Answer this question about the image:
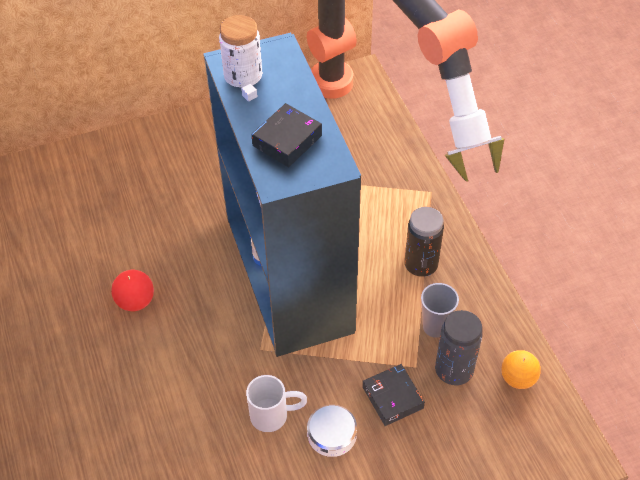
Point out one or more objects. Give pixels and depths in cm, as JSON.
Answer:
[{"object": "mug", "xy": [267, 397], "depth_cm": 172.9}, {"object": "jar", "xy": [458, 347], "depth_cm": 164.3}]

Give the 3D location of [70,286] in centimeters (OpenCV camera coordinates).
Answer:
(-48.0, 8.9, 188.5)

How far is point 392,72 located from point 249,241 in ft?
4.59

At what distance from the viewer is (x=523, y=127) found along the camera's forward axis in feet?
9.90

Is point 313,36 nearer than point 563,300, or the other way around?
point 313,36

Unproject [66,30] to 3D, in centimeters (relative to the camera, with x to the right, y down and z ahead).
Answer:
(-50.6, -41.8, 195.6)

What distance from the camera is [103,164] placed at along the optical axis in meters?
2.07

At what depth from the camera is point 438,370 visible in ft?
5.71

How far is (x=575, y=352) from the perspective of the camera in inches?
100.18

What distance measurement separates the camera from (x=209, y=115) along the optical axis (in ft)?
7.05

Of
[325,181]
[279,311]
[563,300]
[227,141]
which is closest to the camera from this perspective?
[325,181]

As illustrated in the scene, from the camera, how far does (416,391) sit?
1.71 meters

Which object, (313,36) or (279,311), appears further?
(313,36)

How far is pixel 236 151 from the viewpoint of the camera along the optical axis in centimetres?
178.2

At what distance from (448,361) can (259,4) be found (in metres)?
0.89

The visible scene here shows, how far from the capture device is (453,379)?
5.664ft

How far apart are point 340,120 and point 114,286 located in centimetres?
63.7

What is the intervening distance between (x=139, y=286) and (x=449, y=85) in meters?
0.67
